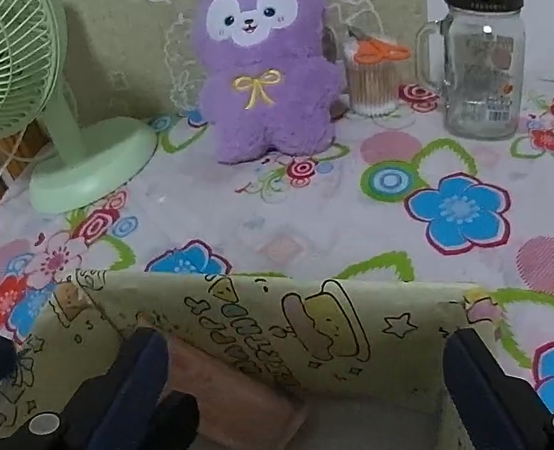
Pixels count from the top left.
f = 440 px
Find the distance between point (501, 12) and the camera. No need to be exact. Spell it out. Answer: Twenty-eight centimetres.
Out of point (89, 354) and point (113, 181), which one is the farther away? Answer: Point (113, 181).
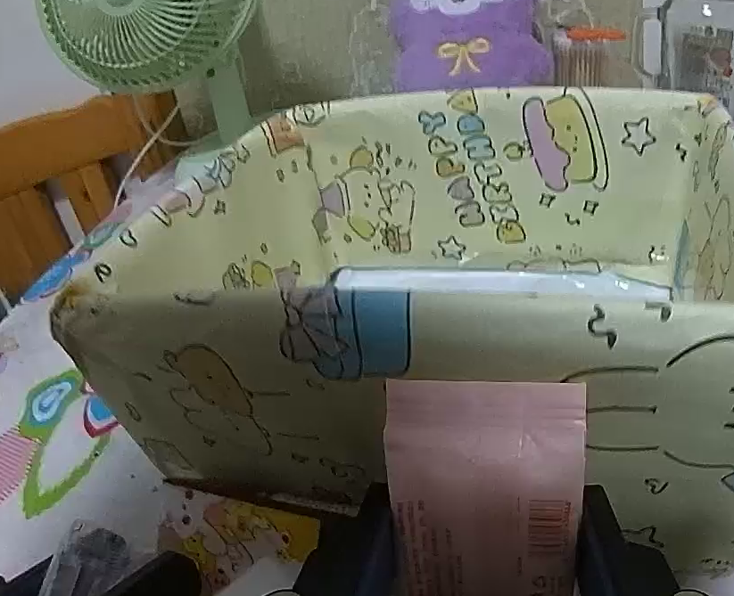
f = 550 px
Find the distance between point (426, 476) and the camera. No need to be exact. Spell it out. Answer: Ten centimetres.
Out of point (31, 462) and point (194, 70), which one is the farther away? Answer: Point (194, 70).
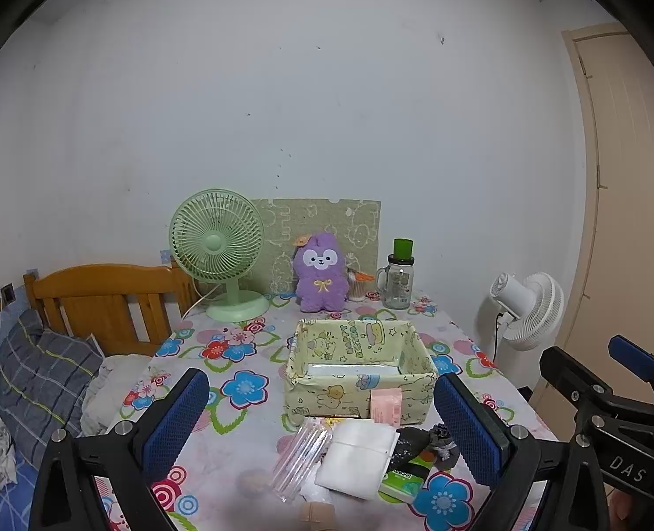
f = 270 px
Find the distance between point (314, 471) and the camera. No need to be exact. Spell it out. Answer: Twenty-three centimetres.
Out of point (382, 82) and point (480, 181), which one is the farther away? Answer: Point (480, 181).
